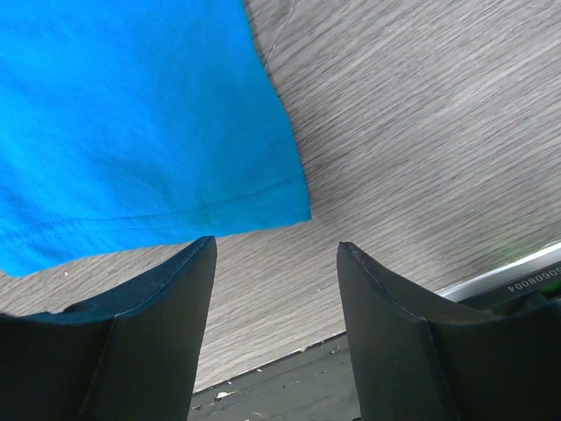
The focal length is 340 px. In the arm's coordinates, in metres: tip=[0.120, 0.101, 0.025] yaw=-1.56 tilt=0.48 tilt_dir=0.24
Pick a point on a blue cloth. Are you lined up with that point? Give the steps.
Blue cloth: pixel (146, 136)
Going straight down, the gripper lands at: (279, 234)
Gap right in the image ≈ -0.058 m
Gap up in the image ≈ 0.046 m
Image right, in the arm's axes = (cos(yaw), sin(yaw)) = (cos(-1.56), sin(-1.56)) = (0.011, -1.000)
Image up, in the arm's axes = (-sin(yaw), cos(yaw)) = (1.000, 0.011)
Move = gap right × image right + gap up × image up = -0.058 × (0.011, -1.000) + 0.046 × (1.000, 0.011) = (0.045, 0.059) m
New position = tip + move = (0.120, 0.101) + (0.045, 0.059) = (0.165, 0.160) m
Distance to move = √(0.045² + 0.059²) = 0.074 m
Lined up (within 0.02 m)? 0.074 ≥ 0.02, so no
